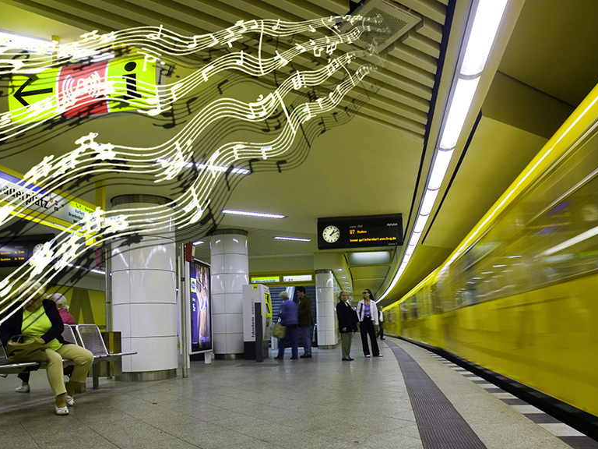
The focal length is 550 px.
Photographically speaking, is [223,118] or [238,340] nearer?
[223,118]

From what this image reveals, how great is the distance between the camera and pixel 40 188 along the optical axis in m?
7.06

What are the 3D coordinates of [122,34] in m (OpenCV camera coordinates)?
(-1.52, -1.63, 4.78)

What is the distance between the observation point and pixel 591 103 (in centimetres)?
371

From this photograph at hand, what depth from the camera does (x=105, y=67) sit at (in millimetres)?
4855

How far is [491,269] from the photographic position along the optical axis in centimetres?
705

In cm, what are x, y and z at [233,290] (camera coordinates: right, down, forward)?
(-193, 193, 1624)

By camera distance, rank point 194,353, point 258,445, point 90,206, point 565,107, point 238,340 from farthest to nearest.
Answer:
point 238,340, point 194,353, point 90,206, point 565,107, point 258,445

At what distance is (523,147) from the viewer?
8.43m

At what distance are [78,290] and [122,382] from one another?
63.0 feet

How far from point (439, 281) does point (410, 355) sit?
2.07 metres

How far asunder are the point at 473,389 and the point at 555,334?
6.37ft

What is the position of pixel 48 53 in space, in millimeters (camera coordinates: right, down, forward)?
(-2284, -1560, 5079)

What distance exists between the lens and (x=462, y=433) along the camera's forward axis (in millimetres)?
3793

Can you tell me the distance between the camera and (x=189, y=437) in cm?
421

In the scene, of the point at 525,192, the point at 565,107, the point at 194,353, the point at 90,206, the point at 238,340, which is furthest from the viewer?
the point at 238,340

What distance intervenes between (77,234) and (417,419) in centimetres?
537

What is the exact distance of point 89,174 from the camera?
8.07 metres

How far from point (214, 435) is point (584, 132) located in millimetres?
3483

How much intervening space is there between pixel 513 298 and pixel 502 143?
10.3 ft

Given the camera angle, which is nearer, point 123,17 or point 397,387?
point 123,17

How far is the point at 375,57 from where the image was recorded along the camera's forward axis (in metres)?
5.45

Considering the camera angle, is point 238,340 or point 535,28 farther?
point 238,340
